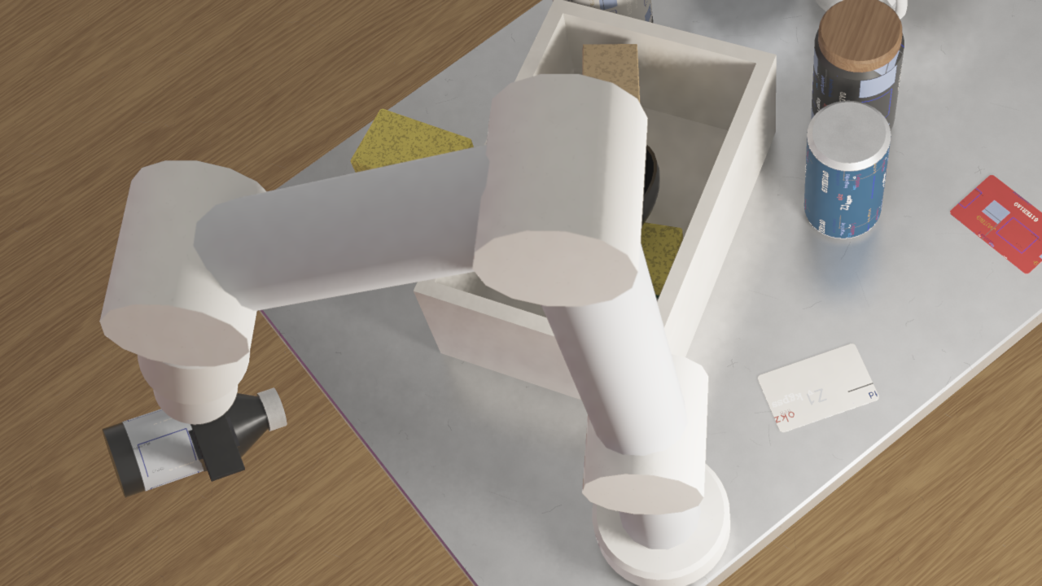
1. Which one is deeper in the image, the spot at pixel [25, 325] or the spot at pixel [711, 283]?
the spot at pixel [25, 325]
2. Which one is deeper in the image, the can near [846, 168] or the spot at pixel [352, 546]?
the spot at pixel [352, 546]
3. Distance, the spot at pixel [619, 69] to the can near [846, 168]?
0.21 metres
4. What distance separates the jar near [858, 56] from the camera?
1.28 metres
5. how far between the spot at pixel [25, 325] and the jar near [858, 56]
1.47 metres
